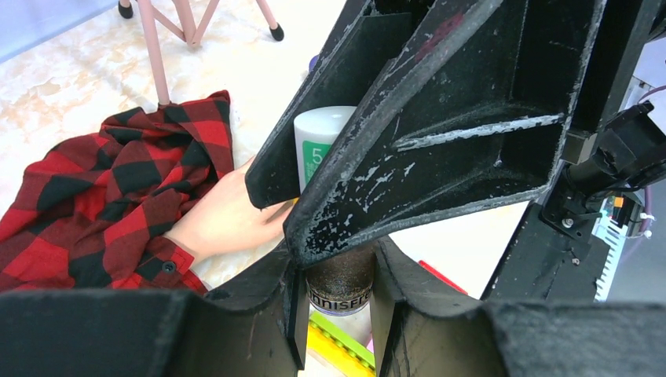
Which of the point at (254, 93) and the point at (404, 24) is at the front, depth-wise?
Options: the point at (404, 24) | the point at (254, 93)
the point at (404, 24)
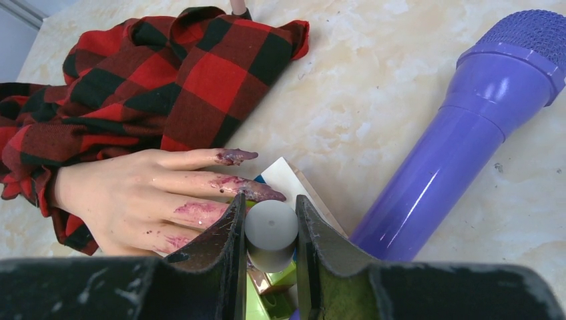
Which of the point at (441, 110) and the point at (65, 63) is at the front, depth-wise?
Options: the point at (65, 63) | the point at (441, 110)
the point at (441, 110)
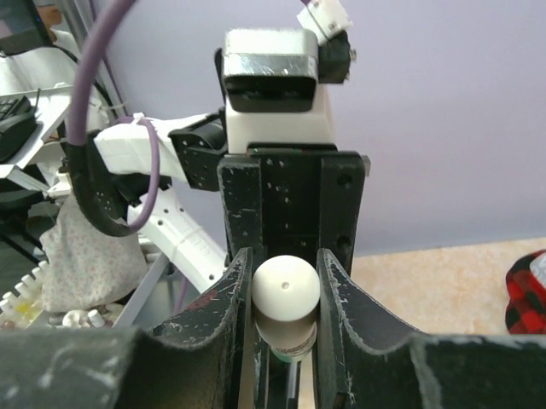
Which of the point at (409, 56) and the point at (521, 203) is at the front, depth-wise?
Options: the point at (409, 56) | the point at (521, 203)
the point at (409, 56)
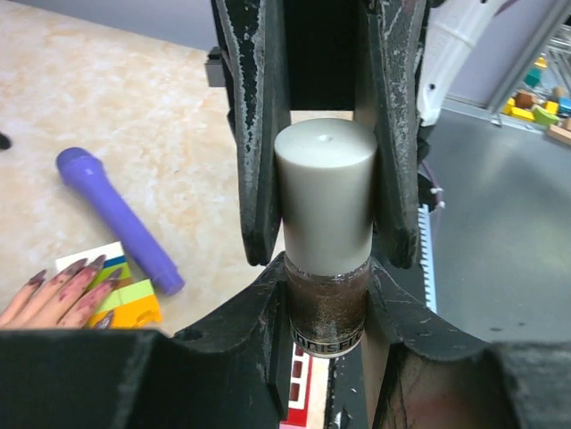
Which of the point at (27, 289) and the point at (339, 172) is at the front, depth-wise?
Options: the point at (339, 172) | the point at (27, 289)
the point at (339, 172)
